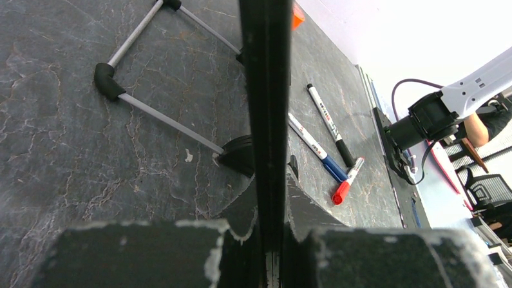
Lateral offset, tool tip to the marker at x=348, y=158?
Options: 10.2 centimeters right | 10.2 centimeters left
10.2 centimeters right
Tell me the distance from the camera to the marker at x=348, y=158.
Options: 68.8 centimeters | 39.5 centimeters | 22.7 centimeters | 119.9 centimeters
39.5 centimeters
